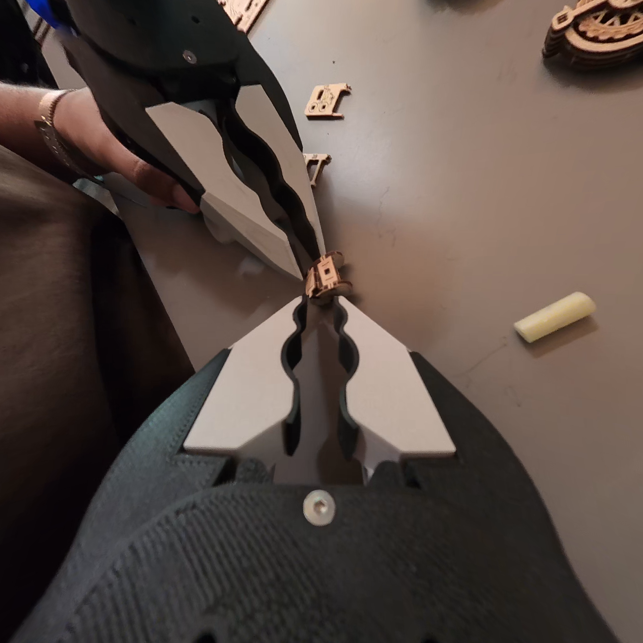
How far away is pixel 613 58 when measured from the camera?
0.113 metres

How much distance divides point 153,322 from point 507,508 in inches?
9.93

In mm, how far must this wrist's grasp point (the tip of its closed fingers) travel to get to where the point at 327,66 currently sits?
174

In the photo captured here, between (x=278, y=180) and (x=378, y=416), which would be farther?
(x=278, y=180)

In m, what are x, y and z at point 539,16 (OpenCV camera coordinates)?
(0.110, -0.153, 0.136)

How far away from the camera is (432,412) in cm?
7.2

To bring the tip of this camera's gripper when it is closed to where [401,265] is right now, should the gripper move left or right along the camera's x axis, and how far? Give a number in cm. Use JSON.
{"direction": "right", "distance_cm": 4.4}

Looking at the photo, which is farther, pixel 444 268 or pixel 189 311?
pixel 189 311

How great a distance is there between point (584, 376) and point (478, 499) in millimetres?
90

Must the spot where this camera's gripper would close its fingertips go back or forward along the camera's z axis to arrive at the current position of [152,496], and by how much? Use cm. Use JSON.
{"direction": "back", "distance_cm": 9.8}

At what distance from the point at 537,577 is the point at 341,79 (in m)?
0.253

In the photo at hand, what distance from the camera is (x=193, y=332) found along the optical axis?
211mm

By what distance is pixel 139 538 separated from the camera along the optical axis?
46 mm

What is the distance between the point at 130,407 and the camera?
0.193 m

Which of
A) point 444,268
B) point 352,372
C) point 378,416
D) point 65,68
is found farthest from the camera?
point 65,68

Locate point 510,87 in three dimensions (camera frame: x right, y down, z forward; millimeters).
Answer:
(96, -119, 137)

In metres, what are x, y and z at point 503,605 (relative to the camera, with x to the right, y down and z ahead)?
(0.027, 0.041, 0.039)

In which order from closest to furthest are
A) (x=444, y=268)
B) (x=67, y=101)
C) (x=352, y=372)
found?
(x=352, y=372)
(x=444, y=268)
(x=67, y=101)

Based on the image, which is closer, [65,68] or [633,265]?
[633,265]

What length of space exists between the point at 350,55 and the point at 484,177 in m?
0.136

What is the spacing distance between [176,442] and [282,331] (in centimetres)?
5.0

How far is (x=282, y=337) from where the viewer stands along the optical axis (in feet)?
0.327

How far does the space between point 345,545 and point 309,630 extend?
1.1 cm

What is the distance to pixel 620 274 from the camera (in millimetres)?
107

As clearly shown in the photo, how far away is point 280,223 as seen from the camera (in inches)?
7.27

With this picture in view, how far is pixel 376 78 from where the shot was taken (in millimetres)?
174

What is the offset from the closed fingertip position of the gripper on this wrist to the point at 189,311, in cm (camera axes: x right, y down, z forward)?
(-10.6, 0.6, 6.5)
